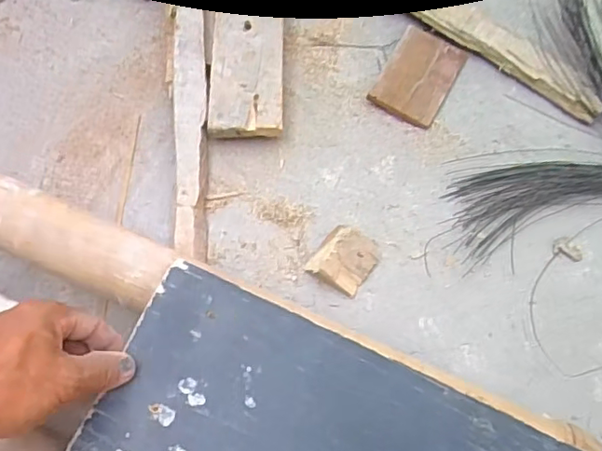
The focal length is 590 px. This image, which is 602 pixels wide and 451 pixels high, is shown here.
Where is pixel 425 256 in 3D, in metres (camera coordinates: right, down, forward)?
(0.127, 0.032, 0.603)

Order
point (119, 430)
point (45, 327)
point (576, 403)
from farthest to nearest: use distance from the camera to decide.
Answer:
point (576, 403)
point (119, 430)
point (45, 327)

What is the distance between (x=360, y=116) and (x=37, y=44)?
38.2 centimetres

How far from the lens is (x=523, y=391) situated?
0.562 m

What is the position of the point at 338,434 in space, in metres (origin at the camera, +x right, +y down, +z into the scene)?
(0.027, 0.150, 0.425)

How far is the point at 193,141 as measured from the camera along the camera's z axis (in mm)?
609

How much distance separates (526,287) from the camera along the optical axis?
59.7 cm

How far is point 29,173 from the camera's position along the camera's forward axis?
2.031ft

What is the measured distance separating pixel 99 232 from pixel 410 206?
314 millimetres

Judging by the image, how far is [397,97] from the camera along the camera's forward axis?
0.661 meters

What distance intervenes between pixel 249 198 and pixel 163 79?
0.172 meters

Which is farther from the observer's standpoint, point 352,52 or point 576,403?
point 352,52

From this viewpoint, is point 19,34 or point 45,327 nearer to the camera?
point 45,327

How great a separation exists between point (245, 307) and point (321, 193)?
0.207 meters

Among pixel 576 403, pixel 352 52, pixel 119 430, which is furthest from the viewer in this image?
pixel 352 52

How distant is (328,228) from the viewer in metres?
0.612

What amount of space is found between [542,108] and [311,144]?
0.271m

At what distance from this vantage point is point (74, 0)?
0.712 metres

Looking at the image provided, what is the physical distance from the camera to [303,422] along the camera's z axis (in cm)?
42.7

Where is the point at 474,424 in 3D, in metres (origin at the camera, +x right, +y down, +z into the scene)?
(0.126, 0.144, 0.428)

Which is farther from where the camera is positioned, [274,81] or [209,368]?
[274,81]

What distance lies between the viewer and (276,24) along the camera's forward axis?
65.3cm
